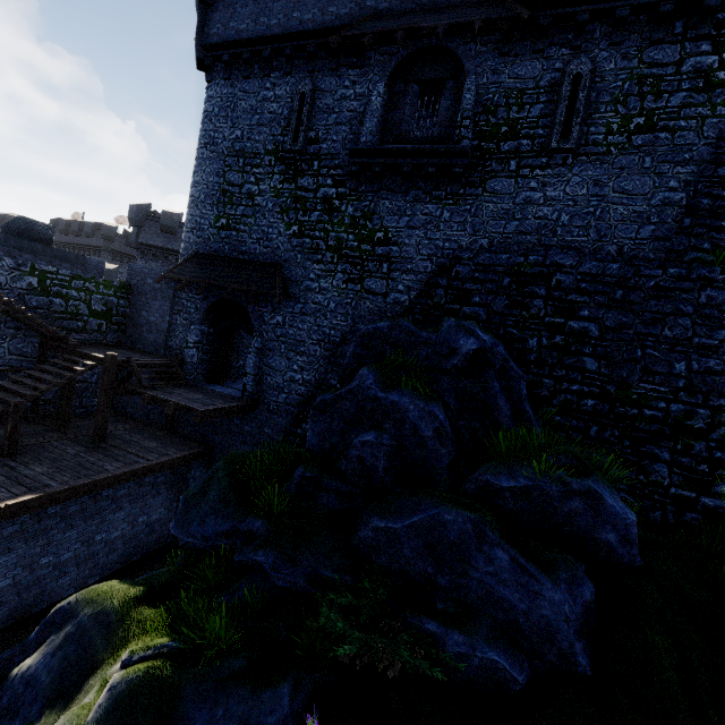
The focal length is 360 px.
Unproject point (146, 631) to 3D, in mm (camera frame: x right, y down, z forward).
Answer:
(-4244, 5291, 7129)

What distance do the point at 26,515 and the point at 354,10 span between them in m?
19.0

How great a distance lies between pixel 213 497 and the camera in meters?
9.26

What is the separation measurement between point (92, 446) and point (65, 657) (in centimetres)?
747

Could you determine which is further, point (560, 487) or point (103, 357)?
point (103, 357)

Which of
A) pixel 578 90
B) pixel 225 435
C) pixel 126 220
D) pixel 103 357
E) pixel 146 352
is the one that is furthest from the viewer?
pixel 126 220

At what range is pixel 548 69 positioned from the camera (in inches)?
433

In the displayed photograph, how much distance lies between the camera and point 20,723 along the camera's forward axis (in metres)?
6.57

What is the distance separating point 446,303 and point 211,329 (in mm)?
10472

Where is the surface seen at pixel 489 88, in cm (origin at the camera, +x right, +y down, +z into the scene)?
(407, -873, 1157)

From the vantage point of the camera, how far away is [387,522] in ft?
24.1

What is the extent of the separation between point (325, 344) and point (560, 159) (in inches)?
372

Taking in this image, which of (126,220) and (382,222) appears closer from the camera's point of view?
(382,222)

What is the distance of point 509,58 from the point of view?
11.4 metres

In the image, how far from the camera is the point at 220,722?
5.86 metres

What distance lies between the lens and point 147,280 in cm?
1650

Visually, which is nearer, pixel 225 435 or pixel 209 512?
pixel 209 512

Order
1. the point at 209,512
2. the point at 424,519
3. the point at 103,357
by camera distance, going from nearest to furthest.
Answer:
the point at 424,519 < the point at 209,512 < the point at 103,357

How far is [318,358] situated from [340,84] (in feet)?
33.3

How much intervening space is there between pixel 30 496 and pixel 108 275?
28.4 metres

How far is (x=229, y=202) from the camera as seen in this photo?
49.5 feet

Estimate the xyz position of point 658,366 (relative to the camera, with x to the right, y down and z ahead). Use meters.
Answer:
(7.69, 0.10, 9.41)

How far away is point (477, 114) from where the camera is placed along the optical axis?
11695mm
